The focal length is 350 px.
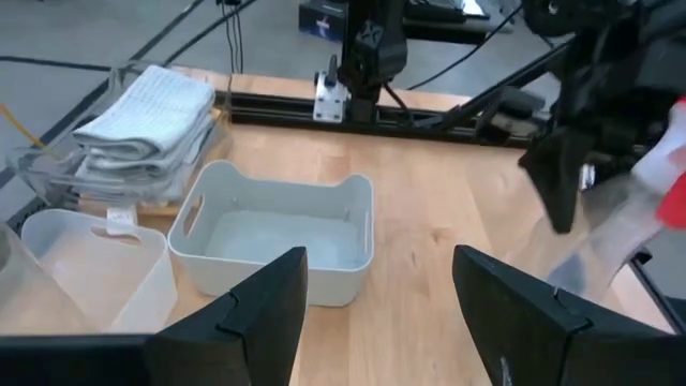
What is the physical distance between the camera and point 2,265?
343 millimetres

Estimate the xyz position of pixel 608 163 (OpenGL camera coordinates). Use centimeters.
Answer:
(20.9, 2.6, -27.4)

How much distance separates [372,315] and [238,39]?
306.5cm

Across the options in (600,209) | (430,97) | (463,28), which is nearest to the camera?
(600,209)

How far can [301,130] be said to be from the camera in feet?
1.98

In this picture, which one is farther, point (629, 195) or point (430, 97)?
point (430, 97)

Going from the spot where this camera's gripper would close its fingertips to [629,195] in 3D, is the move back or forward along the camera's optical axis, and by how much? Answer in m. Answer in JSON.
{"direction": "forward", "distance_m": 0.133}

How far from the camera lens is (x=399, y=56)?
1.736 ft

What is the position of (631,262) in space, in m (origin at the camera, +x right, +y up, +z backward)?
(0.386, -0.089, -0.463)

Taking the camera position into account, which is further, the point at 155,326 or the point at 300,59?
the point at 300,59

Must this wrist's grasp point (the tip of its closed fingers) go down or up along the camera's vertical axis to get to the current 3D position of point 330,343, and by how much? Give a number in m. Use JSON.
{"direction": "down", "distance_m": 0.128}

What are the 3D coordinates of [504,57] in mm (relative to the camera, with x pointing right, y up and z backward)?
(1326, 1166, -2888)

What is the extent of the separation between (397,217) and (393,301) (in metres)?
0.13

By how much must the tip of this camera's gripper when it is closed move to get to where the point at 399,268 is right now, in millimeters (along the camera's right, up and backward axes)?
(54, -68, -310)

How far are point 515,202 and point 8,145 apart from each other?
7.450 feet

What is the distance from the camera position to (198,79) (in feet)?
1.86

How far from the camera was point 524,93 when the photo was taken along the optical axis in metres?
0.27

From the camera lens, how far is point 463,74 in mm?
2568

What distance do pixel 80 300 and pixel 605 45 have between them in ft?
1.76

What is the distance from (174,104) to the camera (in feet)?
1.52

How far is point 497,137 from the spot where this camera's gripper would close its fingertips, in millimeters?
248

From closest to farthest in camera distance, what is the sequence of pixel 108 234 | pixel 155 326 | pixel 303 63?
pixel 155 326 → pixel 108 234 → pixel 303 63

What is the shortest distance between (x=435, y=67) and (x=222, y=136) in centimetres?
235.1

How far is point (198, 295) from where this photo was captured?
37.0 cm

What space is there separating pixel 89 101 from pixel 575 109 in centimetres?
250.3

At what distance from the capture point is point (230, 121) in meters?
0.58
